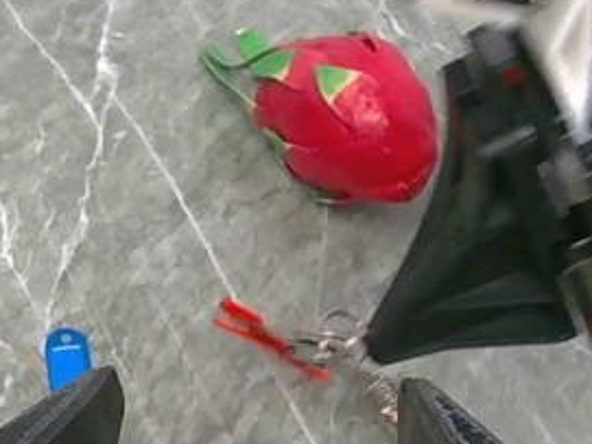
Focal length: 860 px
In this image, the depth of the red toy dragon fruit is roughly 0.465 meters.
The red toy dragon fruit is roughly 0.088 meters across.
